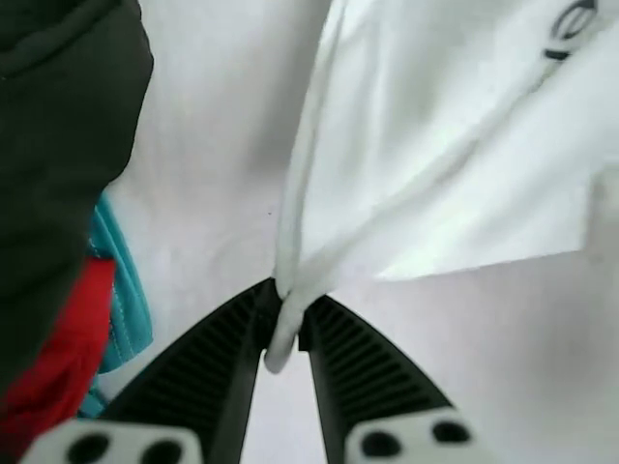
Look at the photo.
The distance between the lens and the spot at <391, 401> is three inches.
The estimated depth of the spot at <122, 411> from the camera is three inches.
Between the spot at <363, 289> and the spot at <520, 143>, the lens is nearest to the spot at <520, 143>.
